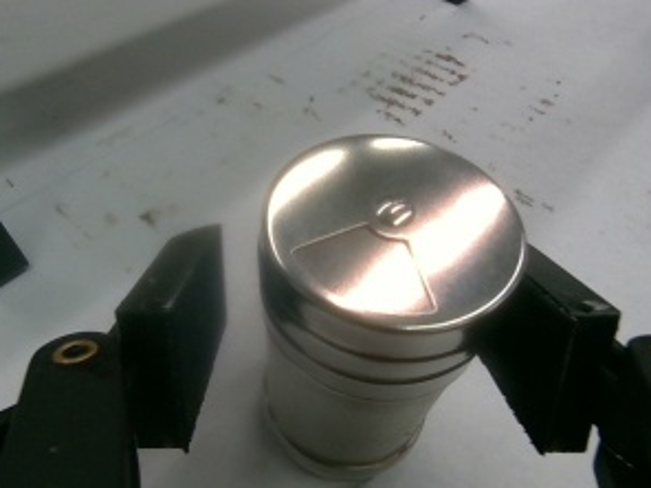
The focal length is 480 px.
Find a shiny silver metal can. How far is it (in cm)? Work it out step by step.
Location: (392, 245)
Edges: (260, 238), (467, 364)
Span in the image = sqrt((467 - 260)^2 + (364 - 238)^2) = 242 px
Physical span: about 3.3 cm
Distance = focal length * physical span / span in the image = 480 * 3.3 / 242 = 6.5 cm
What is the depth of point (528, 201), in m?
0.19
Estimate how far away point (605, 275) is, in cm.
16.9
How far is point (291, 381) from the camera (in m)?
0.08
